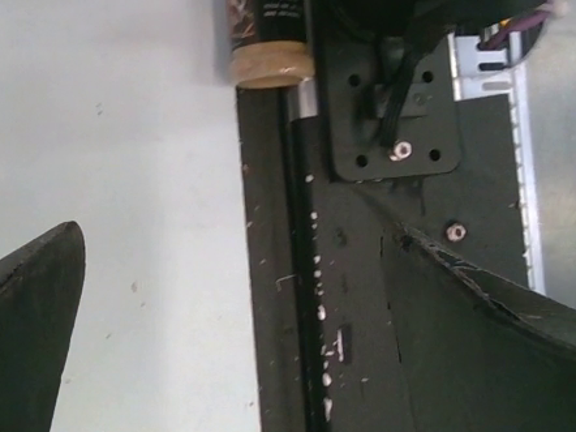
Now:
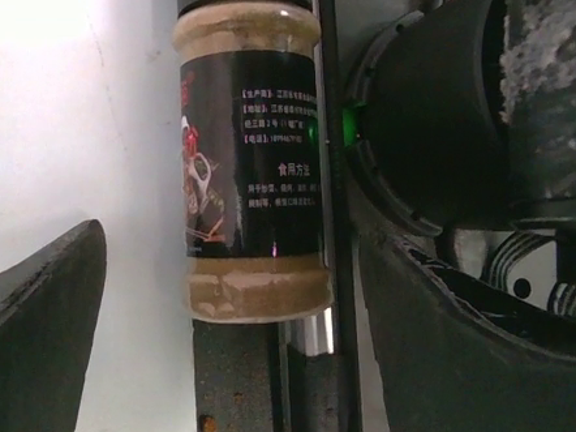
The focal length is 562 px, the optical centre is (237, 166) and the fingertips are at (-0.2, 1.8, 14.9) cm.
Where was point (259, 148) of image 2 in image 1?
out of view
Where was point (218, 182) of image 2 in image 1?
[248, 4]
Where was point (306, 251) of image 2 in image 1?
[295, 39]
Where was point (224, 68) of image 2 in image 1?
out of view
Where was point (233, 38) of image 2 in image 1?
out of view
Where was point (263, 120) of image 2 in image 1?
out of view
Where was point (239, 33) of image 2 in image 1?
out of view
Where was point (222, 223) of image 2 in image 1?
[252, 26]
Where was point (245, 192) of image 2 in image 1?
[262, 8]
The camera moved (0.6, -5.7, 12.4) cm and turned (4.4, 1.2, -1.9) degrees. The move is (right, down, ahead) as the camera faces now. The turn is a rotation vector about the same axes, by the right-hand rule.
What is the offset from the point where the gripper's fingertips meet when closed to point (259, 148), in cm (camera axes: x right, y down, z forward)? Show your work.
Same point in image 1: out of view, so can't triangulate
Depth by eye ≈ 13.5 cm
Right of the camera = (x - centre x) · depth / focal length = (259 - 237) · 13.5 / 562 = 0.5 cm
Down from the camera = (y - centre y) · depth / focal length = (148 - 166) · 13.5 / 562 = -0.4 cm
From the fingertips = (right, down, depth) - fingertips = (0.5, -0.4, 13.5) - (-0.2, 1.8, 14.9) = (0.7, -2.2, -1.4) cm
If I closed now, would that point be between the fingertips? no
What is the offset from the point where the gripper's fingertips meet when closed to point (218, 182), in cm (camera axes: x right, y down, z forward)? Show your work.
Same point in image 1: (248, 4)
Lens distortion: small
With the camera's turn undone = (248, 4) rotated by (-4.4, -1.2, 1.9) degrees = (241, 50)
Shift in y = 50 - 182 = -132 px
Pixels from centre = 50 - 166 = -116 px
Depth = (focal length · move down - pixels from centre · move ahead) / shift = (562 · (-5.7) - (-116) · 12.4) / (-132) = (-3203.4 - (-1438.4)) / (-132) = -1765 / (-132) = 13.4 cm
Right of the camera = (x - centre x) · depth / focal length = (218 - 237) · 13.4 / 562 = -0.5 cm
Down from the camera = (y - centre y) · depth / focal length = (182 - 166) · 13.4 / 562 = 0.4 cm
From the fingertips = (right, down, depth) - fingertips = (-0.5, 0.4, 13.4) - (-0.2, 1.8, 14.9) = (-0.3, -1.4, -1.5) cm
If I closed now, would that point be between the fingertips? no
